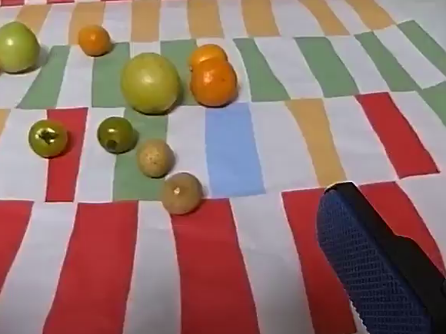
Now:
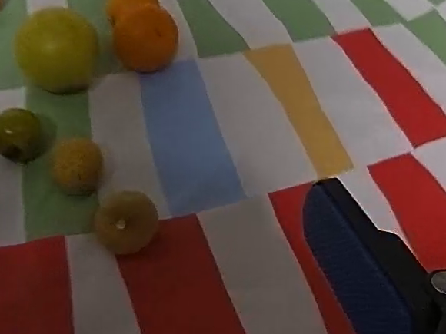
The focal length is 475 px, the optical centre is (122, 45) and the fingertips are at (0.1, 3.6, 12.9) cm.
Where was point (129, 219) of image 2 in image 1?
[183, 188]
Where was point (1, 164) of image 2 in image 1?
[101, 153]
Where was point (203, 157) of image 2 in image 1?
[241, 164]
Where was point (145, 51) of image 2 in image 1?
[211, 91]
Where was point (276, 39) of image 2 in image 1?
[311, 94]
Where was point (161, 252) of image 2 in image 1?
[200, 217]
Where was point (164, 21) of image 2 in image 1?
[228, 72]
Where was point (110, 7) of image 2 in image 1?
[191, 59]
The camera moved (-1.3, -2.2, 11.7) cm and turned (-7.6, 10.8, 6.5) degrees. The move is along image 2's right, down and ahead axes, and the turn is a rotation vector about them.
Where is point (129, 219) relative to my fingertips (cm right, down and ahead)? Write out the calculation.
Same point in image 1: (183, 188)
Lens distortion: small
Corrected for the turn = (183, 188) rotated by (7.6, -10.8, -6.5) degrees = (104, 118)
Shift in y = 118 - 219 = -101 px
Pixels from centre = 118 - 45 = 73 px
Depth = (focal length * move down - pixels from centre * move ahead) / shift = (475 * (-2.2) - 73 * 11.7) / (-101) = (-1045 - 854.1) / (-101) = -1899.1 / (-101) = 18.8 cm
Right of the camera ≈ 0.3 cm
Down from the camera ≈ 7.2 cm
From the fingertips = (right, down, depth) - fingertips = (0.3, 7.2, 18.8) - (0.1, 3.6, 12.9) = (0.2, 3.6, 5.9) cm
If I closed now, would that point be between the fingertips? no
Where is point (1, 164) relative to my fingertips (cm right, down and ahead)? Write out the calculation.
Same point in image 1: (101, 153)
Lens distortion: small
Corrected for the turn = (101, 153) rotated by (7.6, -10.8, -6.5) degrees = (20, 97)
Shift in y = 97 - 164 = -67 px
Pixels from centre = 97 - 45 = 52 px
Depth = (focal length * move down - pixels from centre * move ahead) / shift = (475 * (-2.2) - 52 * 11.7) / (-67) = (-1045 - 608.4) / (-67) = -1653.4 / (-67) = 24.7 cm
Right of the camera ≈ -6.6 cm
Down from the camera ≈ 6.5 cm
From the fingertips = (right, down, depth) - fingertips = (-6.6, 6.5, 24.7) - (0.1, 3.6, 12.9) = (-6.7, 2.9, 11.8) cm
If I closed now, would that point be between the fingertips? no
